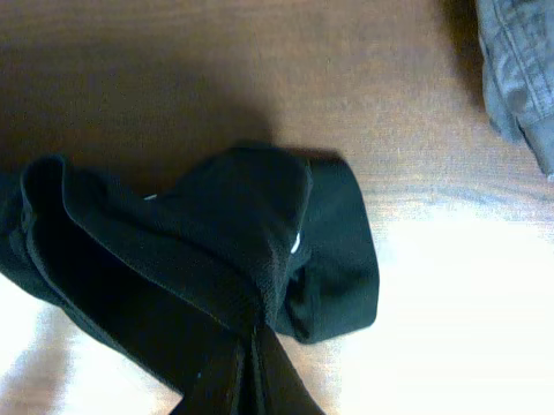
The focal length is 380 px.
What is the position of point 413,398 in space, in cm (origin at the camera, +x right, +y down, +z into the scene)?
(14.1, 19.8, 39.9)

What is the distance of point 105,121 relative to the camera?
35.5 centimetres

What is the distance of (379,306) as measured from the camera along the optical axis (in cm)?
37.7

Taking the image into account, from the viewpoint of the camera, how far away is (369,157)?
13.56 inches

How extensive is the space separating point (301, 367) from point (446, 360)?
0.471ft

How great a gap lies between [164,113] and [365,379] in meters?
0.339

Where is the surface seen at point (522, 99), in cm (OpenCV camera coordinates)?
(16.8, -7.4, 27.0)

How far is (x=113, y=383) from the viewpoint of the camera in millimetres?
429

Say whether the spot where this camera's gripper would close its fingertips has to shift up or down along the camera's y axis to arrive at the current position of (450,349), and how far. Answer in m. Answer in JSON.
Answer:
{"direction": "down", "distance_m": 0.106}

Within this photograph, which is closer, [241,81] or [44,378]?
[241,81]

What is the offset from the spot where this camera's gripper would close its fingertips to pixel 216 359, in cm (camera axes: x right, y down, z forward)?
(-0.4, -0.5, -2.3)

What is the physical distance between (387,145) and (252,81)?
13.4 cm

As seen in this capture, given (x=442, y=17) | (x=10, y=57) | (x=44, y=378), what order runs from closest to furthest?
(x=442, y=17), (x=10, y=57), (x=44, y=378)

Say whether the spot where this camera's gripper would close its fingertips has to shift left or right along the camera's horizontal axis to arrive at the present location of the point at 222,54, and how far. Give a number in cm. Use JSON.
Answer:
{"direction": "left", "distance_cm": 4.2}

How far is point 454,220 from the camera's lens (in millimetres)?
352

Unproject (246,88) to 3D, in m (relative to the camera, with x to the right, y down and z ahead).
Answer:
(-0.028, -0.109, 0.339)

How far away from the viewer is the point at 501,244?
1.161 feet

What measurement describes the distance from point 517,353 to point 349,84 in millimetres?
303

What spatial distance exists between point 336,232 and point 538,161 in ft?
0.525

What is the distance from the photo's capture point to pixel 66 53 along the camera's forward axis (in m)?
0.343

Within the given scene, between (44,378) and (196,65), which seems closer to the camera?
(196,65)

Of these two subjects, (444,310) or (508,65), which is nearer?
(508,65)

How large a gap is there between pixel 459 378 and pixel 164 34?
44.0cm

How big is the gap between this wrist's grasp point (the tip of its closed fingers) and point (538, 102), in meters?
0.271

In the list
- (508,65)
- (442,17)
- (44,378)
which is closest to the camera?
(508,65)

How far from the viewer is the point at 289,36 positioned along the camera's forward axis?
32.6cm

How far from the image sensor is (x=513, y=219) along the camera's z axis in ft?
1.141
